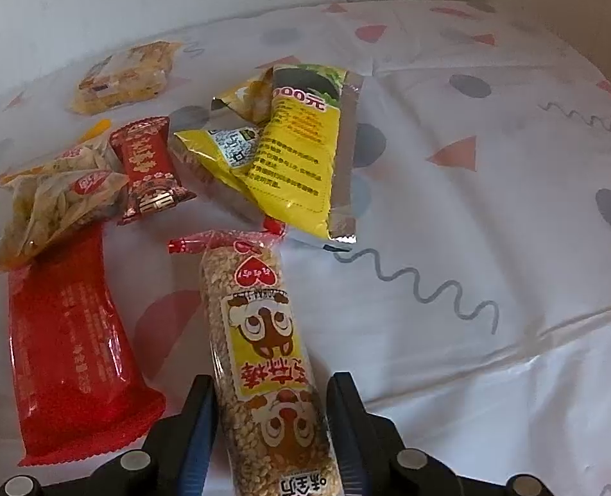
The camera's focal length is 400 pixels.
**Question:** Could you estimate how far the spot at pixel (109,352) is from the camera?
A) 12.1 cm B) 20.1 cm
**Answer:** A

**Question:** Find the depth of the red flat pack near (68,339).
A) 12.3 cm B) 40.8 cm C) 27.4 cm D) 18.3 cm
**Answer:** A

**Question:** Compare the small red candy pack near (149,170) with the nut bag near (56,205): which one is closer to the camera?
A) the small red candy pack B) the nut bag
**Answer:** B

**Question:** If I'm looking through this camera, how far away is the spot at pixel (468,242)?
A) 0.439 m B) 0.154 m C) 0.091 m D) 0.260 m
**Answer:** B

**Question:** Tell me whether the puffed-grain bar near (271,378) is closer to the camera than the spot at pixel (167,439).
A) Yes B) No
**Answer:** B

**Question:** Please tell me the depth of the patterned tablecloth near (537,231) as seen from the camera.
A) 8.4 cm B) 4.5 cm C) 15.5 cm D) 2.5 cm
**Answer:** C

